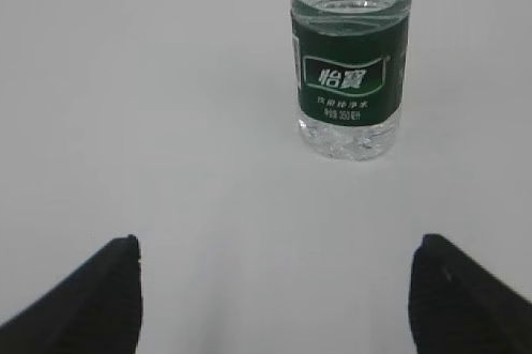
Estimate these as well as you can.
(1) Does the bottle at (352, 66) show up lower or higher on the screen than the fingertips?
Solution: higher
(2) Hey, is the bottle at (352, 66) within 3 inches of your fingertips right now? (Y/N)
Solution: N
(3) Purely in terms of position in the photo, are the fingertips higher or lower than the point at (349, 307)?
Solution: higher
